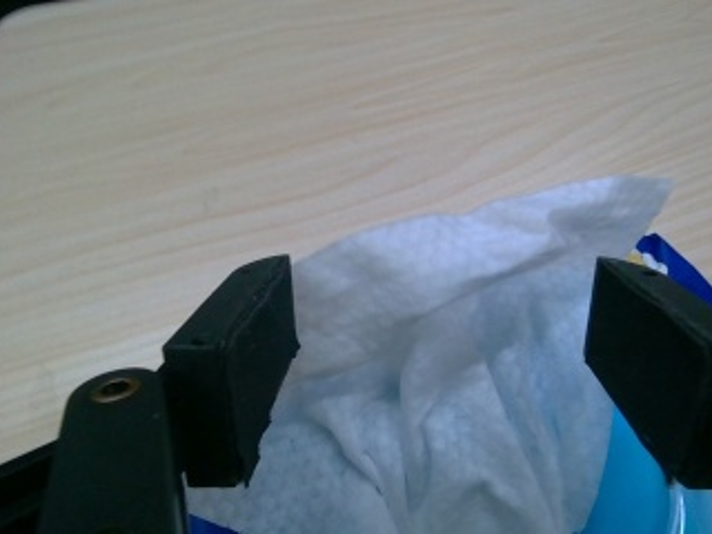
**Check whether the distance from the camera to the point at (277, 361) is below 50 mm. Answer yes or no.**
No

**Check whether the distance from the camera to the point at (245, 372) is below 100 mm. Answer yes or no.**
Yes

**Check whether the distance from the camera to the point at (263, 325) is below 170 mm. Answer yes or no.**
Yes

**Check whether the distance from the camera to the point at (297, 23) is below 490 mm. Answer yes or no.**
Yes

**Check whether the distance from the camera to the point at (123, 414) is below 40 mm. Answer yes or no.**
No

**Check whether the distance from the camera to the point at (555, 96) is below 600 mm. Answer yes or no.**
Yes

